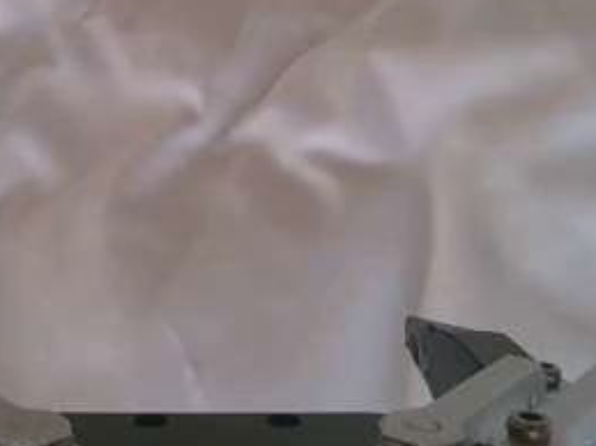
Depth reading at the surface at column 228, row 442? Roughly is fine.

I'd estimate 13 centimeters.

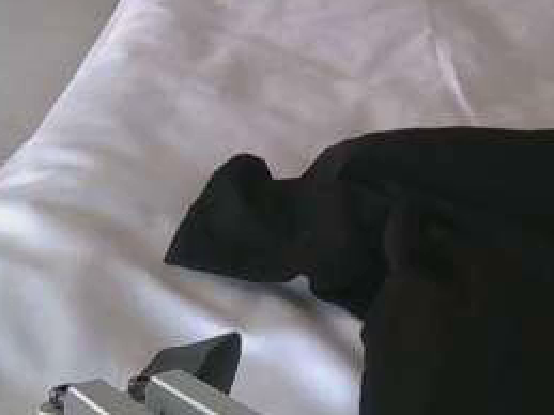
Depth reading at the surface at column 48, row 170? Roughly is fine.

I'd estimate 51 centimeters.

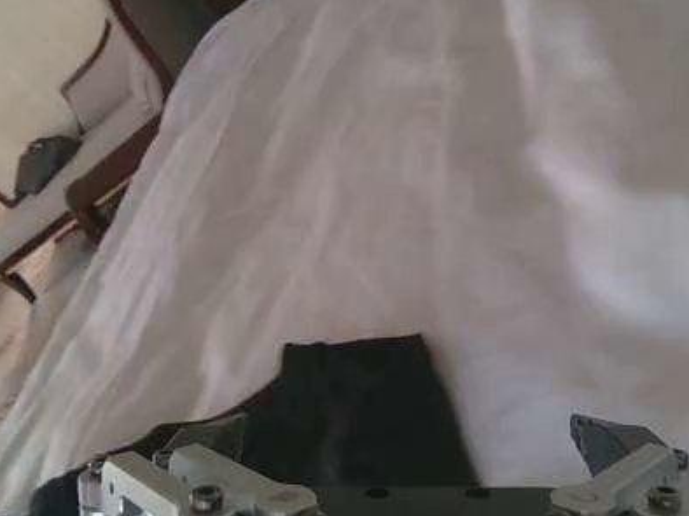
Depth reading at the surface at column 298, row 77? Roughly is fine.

I'd estimate 82 centimeters.

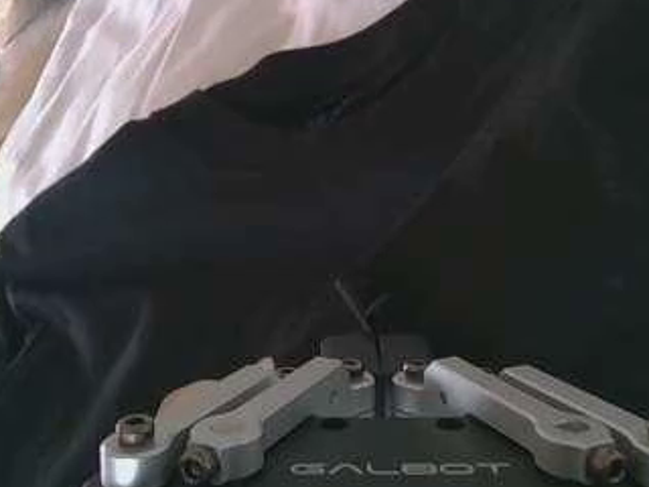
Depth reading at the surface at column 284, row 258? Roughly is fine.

I'd estimate 35 centimeters.

